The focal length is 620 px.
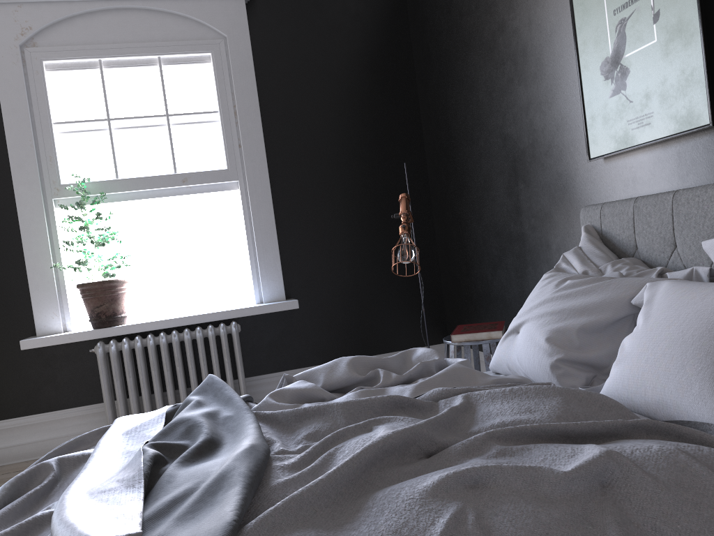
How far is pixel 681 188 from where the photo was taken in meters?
2.63

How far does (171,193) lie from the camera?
15.8 feet

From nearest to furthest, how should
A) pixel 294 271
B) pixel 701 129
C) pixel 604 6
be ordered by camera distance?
1. pixel 701 129
2. pixel 604 6
3. pixel 294 271

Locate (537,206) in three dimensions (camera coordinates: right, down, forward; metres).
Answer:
(1.09, -0.45, 3.75)

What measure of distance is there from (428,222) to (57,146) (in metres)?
2.99

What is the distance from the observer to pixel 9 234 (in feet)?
15.0

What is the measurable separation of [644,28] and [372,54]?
2.95 m

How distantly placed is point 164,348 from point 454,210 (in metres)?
2.46

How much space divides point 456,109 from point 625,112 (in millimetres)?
1967

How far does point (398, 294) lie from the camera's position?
5331 mm

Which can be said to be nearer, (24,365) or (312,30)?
(24,365)

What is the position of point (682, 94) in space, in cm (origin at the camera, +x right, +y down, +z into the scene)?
(131, -75, 249)

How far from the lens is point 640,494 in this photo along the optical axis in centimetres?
127

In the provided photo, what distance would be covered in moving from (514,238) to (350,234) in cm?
160

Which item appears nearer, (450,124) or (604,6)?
(604,6)

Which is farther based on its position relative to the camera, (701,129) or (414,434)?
(701,129)

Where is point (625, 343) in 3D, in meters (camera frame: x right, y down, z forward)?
(0.85, 0.20, 1.96)

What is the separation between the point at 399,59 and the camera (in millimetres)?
5306

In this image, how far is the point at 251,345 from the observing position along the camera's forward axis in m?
5.03

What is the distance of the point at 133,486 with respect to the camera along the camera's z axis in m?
1.51

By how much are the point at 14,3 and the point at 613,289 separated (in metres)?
4.52

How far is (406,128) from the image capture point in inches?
210

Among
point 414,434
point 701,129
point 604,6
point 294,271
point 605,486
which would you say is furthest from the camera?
point 294,271
